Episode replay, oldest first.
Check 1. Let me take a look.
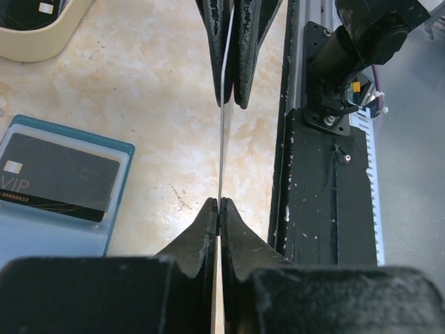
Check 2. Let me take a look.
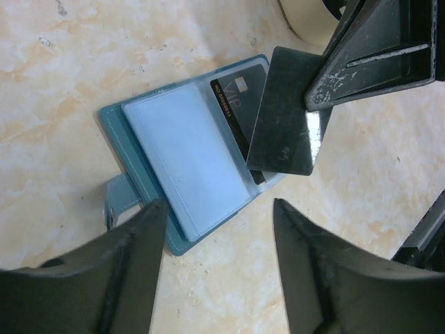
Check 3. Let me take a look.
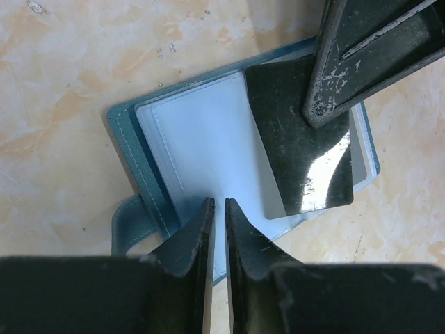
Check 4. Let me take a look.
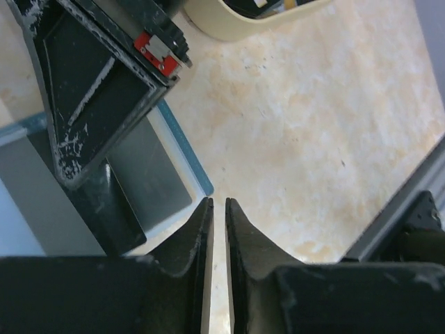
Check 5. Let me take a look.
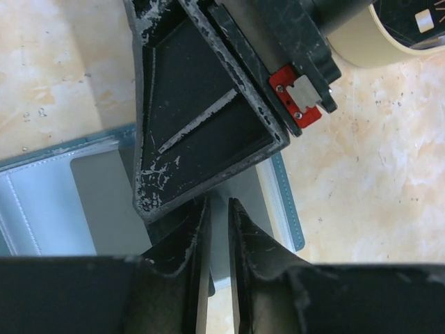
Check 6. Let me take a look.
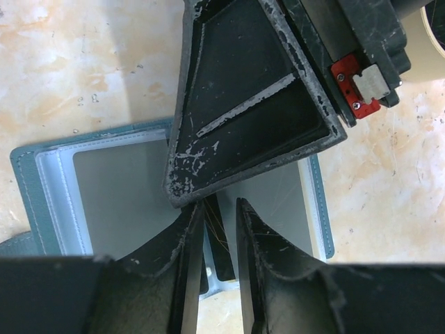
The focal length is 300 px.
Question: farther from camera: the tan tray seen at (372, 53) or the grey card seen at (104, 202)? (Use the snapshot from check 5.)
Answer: Farther: the tan tray

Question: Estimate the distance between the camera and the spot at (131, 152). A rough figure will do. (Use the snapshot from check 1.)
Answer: Roughly 274 mm.

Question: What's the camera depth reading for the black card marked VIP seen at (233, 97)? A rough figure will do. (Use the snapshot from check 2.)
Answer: Approximately 228 mm.

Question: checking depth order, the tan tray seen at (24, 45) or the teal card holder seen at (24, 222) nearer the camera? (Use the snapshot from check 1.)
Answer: The teal card holder is in front.

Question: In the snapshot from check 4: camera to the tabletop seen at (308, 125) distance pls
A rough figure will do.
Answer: 307 mm from the camera.

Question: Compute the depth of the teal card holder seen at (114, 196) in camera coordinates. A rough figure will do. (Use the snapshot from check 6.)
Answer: Somewhere near 146 mm.

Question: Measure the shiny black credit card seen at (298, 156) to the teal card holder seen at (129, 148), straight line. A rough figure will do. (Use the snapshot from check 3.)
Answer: I get 91 mm.

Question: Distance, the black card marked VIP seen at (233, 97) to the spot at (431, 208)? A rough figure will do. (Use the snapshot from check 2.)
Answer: Approximately 353 mm.

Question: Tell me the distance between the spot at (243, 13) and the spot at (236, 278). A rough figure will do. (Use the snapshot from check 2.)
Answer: Close to 224 mm.

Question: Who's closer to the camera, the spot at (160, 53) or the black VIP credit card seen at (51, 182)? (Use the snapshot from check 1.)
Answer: It looks like the black VIP credit card seen at (51, 182) is nearer.

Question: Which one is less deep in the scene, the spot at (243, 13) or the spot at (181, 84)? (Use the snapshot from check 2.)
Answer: The spot at (181, 84) is nearer the lens.

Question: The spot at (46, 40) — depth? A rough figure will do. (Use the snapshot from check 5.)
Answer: 141 mm or so.

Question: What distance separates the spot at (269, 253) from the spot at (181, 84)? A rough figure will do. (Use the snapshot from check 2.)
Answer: Around 147 mm, point to point.

